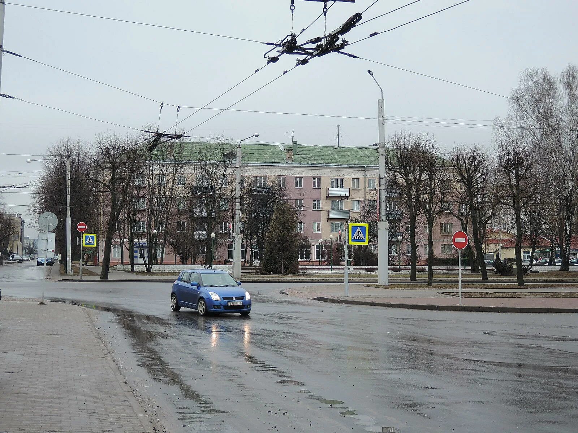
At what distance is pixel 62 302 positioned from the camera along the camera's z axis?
2619 cm

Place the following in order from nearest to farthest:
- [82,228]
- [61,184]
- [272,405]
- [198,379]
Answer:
[272,405], [198,379], [82,228], [61,184]

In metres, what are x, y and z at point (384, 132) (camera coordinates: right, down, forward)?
(4.93, -4.35, 33.53)

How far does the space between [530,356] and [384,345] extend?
9.48ft

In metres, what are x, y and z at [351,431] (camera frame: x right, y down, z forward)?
(0.63, 2.18, 6.54)

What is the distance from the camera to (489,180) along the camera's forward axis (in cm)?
5753

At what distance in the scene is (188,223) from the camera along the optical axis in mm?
74000

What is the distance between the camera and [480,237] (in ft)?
192

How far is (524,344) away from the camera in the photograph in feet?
44.3

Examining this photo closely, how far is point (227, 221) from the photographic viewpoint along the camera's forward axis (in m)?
79.2

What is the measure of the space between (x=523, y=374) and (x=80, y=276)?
39116 millimetres

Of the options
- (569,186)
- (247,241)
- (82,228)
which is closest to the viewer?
(82,228)

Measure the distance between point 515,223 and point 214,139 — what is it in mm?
33967

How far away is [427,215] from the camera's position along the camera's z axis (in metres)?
45.2

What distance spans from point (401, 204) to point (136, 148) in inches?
982

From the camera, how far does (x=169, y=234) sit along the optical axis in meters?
71.1

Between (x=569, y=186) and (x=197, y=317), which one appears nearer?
(x=197, y=317)

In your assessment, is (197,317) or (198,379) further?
(197,317)

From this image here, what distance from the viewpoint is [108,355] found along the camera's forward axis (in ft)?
38.5

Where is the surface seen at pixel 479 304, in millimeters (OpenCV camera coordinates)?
(7119, 3280, 24156)

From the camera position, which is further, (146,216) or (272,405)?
(146,216)

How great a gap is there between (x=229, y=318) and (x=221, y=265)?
2067 inches

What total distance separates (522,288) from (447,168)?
67.7ft
